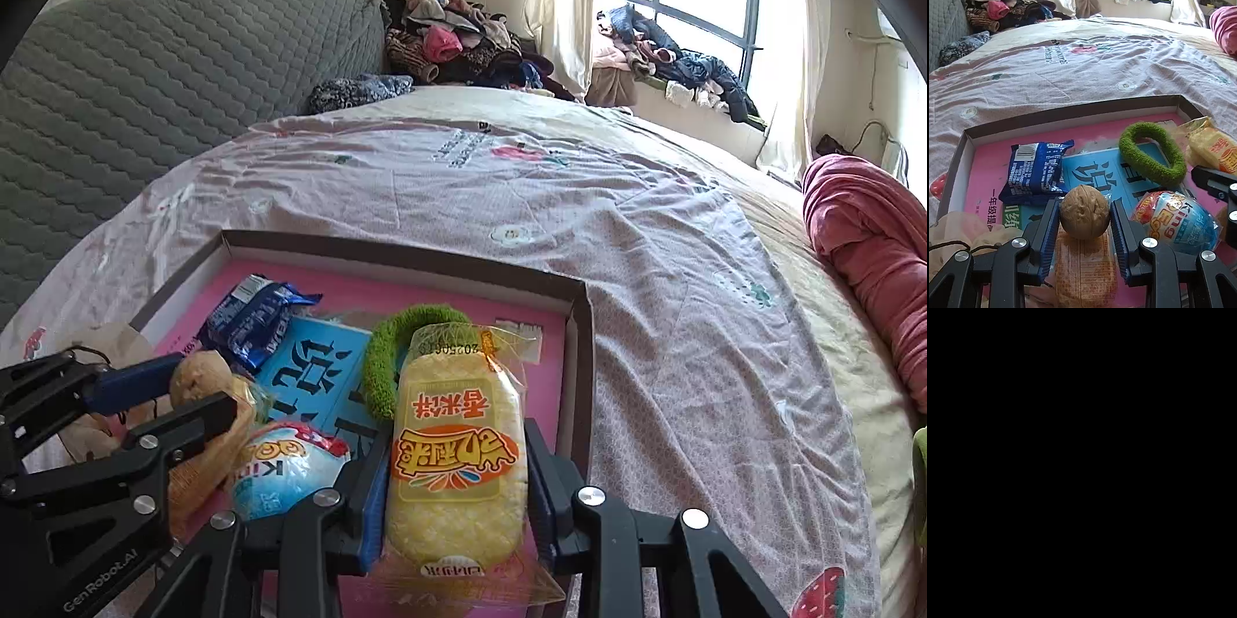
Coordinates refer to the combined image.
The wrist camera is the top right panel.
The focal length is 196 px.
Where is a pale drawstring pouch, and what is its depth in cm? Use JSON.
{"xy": [941, 238], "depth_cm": 9.3}
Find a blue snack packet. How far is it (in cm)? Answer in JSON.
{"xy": [1036, 172], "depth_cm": 17.5}
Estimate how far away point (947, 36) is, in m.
0.746
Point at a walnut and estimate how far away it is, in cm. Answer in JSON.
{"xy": [1084, 216], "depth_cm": 11.0}
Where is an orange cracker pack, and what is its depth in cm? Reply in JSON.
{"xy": [1086, 280], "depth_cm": 10.2}
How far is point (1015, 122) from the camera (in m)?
0.233
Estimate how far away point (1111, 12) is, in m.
2.010
